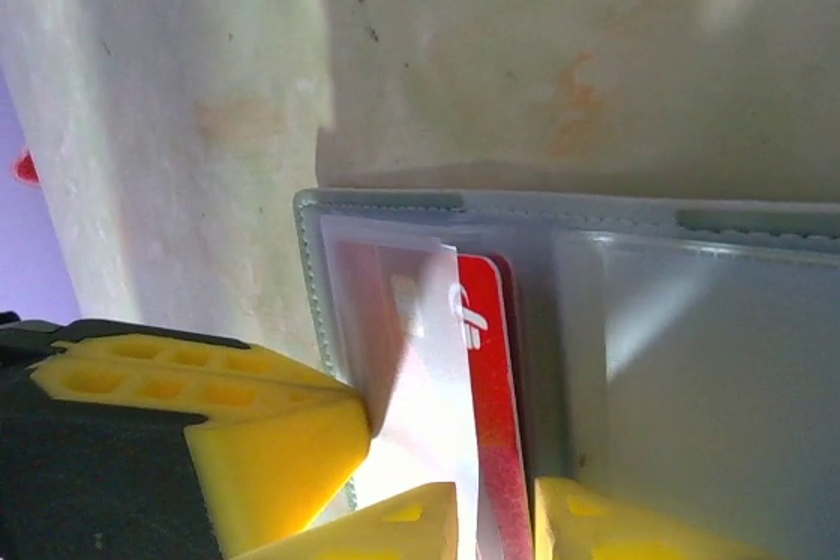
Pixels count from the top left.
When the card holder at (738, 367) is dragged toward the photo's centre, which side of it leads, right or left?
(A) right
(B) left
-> (B)
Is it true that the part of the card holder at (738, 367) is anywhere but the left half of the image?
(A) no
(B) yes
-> (B)
